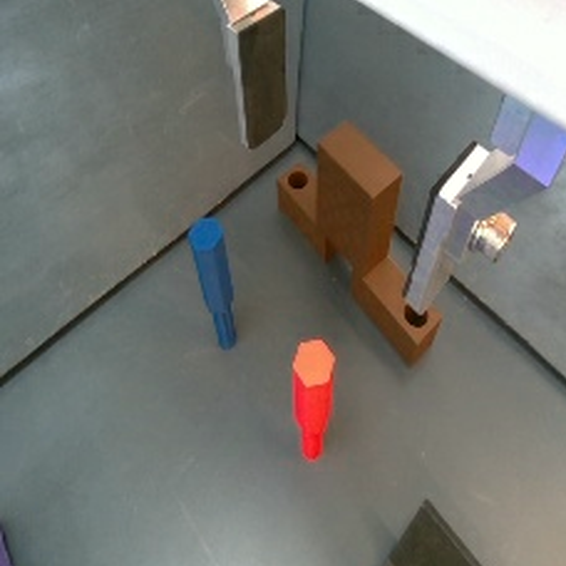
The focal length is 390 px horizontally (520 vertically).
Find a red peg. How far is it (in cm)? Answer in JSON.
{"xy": [314, 363], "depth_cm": 21.0}
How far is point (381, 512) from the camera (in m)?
0.269
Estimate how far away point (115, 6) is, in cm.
33.6
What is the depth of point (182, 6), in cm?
36.5
